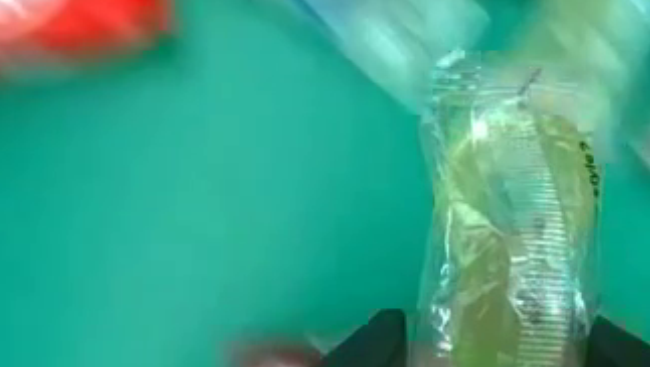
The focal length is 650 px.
**Question:** What's the range from the camera to the spot at pixel [371, 105]?
[a] 18.5 cm [b] 28.4 cm
**Answer:** [a]

**Question:** I want to know how far the spot at pixel [125, 184] is from the camera.
[a] 8.7 cm [b] 18.3 cm
**Answer:** [b]

**Question:** How far into the scene is the spot at pixel [600, 164], counting from the camera?
[a] 28.9 cm [b] 11.0 cm [c] 17.8 cm [d] 6.8 cm
**Answer:** [c]

**Question:** The spot at pixel [47, 65] to the spot at pixel [288, 275], how far?
[a] 8.8 cm [b] 3.9 cm [c] 13.2 cm [d] 5.8 cm
**Answer:** [a]

**Question:** camera to the spot at pixel [47, 65] distance pls
[a] 35.0 cm [b] 64.4 cm [c] 19.0 cm [d] 118.4 cm
**Answer:** [c]

**Question:** How far from the camera would you say the spot at pixel [455, 69] is?
[a] 18.5 cm [b] 37.0 cm [c] 73.9 cm
**Answer:** [a]

**Question:** Depth to the spot at pixel [288, 275], please.
[a] 17.6 cm [b] 29.5 cm
**Answer:** [a]

